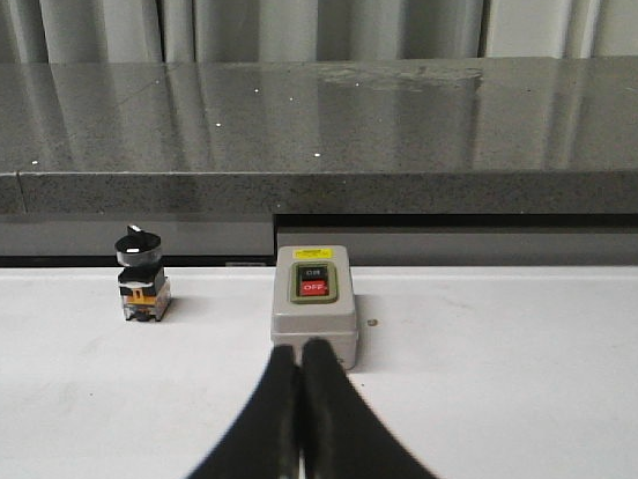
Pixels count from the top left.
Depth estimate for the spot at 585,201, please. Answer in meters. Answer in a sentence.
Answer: The spot at 585,201 appears at a camera distance of 0.495 meters.
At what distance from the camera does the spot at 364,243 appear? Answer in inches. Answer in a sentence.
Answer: The spot at 364,243 is at a depth of 21.0 inches.
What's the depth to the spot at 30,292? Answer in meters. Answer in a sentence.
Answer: The camera is separated from the spot at 30,292 by 0.495 meters.
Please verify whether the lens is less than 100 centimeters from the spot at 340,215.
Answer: yes
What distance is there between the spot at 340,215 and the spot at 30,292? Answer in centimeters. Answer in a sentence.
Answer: The spot at 340,215 and the spot at 30,292 are 28.4 centimeters apart.
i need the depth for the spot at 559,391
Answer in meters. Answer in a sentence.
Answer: From the lens, the spot at 559,391 is about 0.383 meters away.
